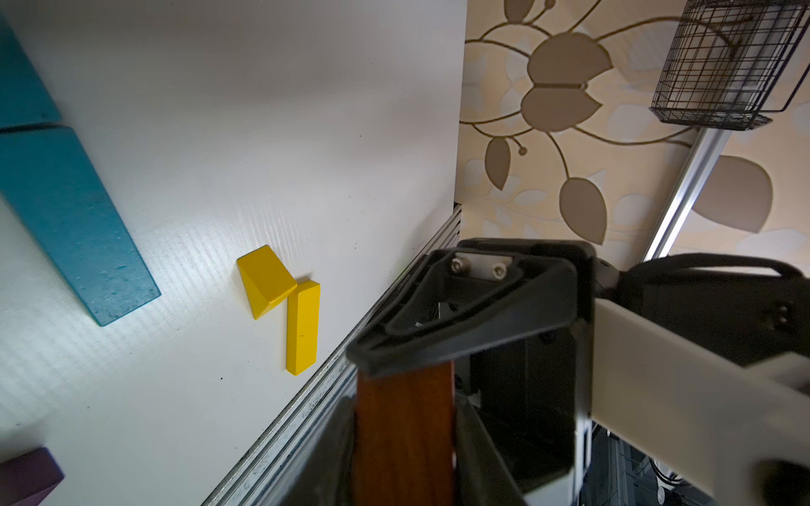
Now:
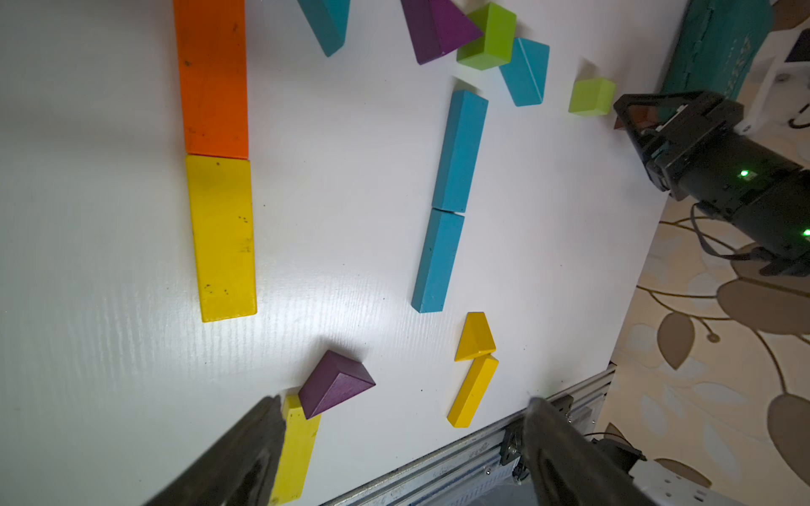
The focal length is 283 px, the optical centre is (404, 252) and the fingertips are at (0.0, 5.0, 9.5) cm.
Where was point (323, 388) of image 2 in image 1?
out of view
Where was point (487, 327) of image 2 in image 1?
[276, 261]
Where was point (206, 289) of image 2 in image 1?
out of view
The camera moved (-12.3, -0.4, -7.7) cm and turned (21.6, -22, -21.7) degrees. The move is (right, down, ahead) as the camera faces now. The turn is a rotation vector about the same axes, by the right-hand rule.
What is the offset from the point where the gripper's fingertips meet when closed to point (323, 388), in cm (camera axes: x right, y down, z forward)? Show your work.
Match in image 1: out of view, so can't triangulate
Depth by eye ≈ 21.5 cm
Right of the camera ≈ -6.2 cm
Down from the camera ≈ 9.7 cm
From the fingertips = (right, down, depth) − fingertips = (-6.2, 9.7, 21.5) − (0.0, 5.0, 9.5) = (-6.2, 4.7, 12.0) cm
Would closing now pinch that exact spot? no
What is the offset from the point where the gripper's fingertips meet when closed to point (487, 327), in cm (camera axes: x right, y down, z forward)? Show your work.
Match in image 1: (276, 261)
Lens distortion: small
Without the rotation = (276, 261) rotated by (-21.6, 22, 21.7) degrees = (373, 339)
Shift in x = 373 − 487 = -114 px
Pixels from centre = 373 − 404 = -31 px
Depth = (focal length × move right − pixels from centre × move ahead) ÷ shift = (283 × (-12.3) − (-31) × (-7.7)) ÷ (-114) = (-3480.9 − 238.7) ÷ (-114) = -3719.6 ÷ (-114) = 32.6 cm
Right of the camera ≈ 9.5 cm
Down from the camera ≈ 8.1 cm
From the fingertips = (right, down, depth) − fingertips = (9.5, 8.1, 32.6) − (0.0, 5.0, 9.5) = (9.5, 3.1, 23.1) cm
Would closing now pinch that exact spot? no
